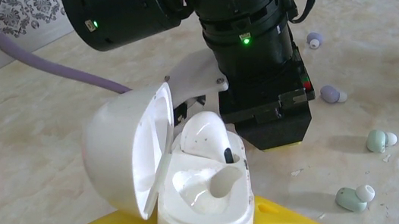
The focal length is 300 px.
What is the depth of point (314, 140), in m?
0.287
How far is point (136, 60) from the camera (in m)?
0.457
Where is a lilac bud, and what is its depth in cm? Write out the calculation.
Pixel: (333, 94)
Edges: (320, 94), (345, 94)
Size in pixels = 345 - 320 = 25 px
True size ~ 2.6 cm
Distance = focal length * true size / size in pixels = 300 * 2.6 / 25 = 31.2 cm
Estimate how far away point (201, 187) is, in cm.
6.7
